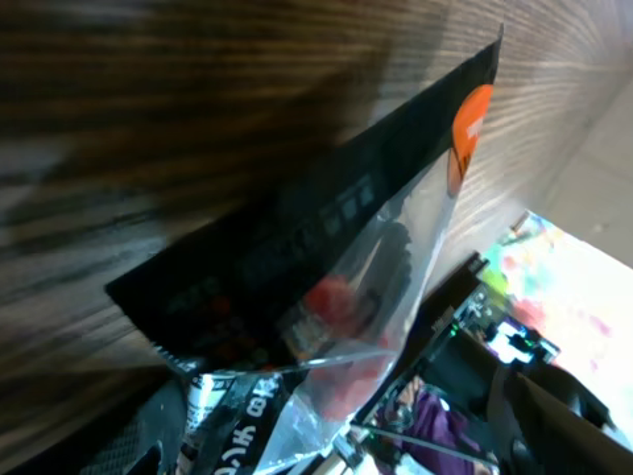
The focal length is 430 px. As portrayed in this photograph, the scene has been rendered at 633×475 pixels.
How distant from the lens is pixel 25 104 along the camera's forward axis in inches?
1.56

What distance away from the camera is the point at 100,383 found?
0.254 ft

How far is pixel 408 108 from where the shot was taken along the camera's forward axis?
60mm

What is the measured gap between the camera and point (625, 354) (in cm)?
192.2

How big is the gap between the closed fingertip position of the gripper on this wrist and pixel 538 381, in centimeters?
32.2

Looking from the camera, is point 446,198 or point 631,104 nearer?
point 446,198

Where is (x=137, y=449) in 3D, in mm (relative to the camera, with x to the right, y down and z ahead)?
(-32, 38, 78)

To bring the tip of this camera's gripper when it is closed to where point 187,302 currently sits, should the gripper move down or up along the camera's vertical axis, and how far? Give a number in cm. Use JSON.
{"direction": "up", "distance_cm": 2.6}

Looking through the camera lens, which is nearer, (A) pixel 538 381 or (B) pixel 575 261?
(A) pixel 538 381

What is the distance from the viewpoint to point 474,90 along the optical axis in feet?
0.222

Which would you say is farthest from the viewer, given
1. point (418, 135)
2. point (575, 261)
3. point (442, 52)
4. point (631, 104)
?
point (575, 261)

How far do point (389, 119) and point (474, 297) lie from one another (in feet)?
1.352

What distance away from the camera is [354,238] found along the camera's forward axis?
0.063 m

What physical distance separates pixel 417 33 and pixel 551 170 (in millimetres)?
612

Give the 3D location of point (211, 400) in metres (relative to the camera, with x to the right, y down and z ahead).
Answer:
(-0.024, 0.038, 0.101)

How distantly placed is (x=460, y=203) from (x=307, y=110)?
175 millimetres

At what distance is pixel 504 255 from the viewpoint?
2278 millimetres

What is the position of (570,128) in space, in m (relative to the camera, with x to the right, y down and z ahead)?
(0.262, -0.112, 0.426)

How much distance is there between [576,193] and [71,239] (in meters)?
0.870

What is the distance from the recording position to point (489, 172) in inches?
9.41

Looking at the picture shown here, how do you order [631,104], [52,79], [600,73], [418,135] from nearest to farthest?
1. [52,79]
2. [418,135]
3. [600,73]
4. [631,104]

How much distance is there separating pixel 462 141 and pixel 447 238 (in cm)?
20.7

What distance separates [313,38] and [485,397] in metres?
0.365

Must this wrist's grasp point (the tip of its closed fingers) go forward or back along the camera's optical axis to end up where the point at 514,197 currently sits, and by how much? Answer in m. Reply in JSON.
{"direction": "forward", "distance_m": 0.334}

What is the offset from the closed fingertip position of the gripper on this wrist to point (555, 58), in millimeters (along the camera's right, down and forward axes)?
(104, -114, 91)

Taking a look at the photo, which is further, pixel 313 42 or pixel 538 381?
pixel 538 381

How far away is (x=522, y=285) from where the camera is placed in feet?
7.353
